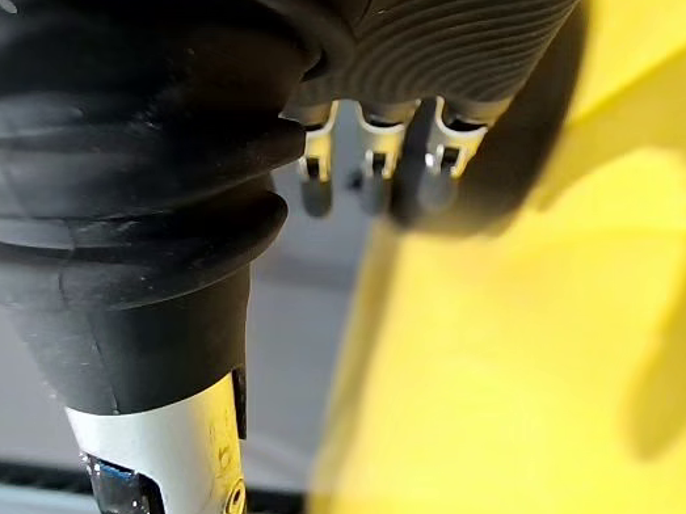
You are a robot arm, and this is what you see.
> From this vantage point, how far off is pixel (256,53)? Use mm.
56 mm
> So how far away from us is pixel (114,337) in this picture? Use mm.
67 mm
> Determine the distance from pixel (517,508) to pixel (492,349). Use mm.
54 mm
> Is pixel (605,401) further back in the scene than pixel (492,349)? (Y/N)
N
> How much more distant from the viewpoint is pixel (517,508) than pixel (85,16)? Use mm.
100 mm
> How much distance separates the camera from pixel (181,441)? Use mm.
81 mm
